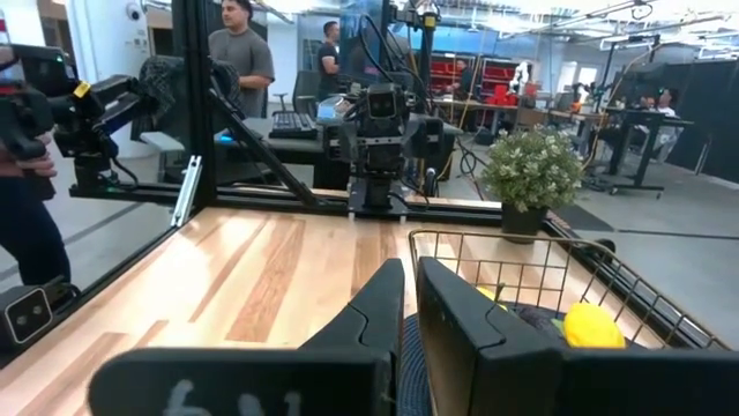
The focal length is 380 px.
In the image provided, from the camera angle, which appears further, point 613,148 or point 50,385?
point 613,148

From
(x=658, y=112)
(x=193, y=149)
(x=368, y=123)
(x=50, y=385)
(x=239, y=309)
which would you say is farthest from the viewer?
(x=658, y=112)

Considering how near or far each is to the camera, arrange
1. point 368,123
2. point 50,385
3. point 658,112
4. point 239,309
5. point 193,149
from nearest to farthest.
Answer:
point 50,385
point 239,309
point 368,123
point 193,149
point 658,112

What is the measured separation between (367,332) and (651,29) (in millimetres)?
5918

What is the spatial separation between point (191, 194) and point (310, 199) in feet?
0.77

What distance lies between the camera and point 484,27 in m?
4.64

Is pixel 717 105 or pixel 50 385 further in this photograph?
pixel 717 105

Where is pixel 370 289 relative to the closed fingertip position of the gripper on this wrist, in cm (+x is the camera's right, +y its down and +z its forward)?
(-1.2, -0.1, -2.7)

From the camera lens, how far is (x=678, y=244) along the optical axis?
124.63 inches

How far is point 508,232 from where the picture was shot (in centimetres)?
74.4

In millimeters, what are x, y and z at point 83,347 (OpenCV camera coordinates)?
(-309, 143, 389)

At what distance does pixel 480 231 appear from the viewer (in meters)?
0.79

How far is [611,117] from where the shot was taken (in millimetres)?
4588

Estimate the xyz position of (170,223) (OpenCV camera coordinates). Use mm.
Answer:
(-397, 23, 717)

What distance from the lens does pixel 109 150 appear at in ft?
2.61

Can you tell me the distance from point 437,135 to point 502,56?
476.5cm

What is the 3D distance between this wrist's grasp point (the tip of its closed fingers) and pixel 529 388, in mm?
62

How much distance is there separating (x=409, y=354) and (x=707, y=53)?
5.93m

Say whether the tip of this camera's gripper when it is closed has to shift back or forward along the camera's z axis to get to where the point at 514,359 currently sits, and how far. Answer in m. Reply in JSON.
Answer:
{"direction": "back", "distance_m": 0.055}

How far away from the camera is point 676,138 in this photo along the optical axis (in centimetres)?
469.1

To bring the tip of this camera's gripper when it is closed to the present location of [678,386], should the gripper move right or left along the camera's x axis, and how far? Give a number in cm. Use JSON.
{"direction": "right", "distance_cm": 1.8}

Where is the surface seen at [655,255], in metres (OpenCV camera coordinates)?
(2.197, 0.347, 2.902)

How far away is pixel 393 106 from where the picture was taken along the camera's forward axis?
598 mm

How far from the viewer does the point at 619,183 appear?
15.008ft

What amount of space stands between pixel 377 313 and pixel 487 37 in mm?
5260

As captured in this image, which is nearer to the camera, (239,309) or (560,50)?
(239,309)

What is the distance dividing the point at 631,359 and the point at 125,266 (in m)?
0.65
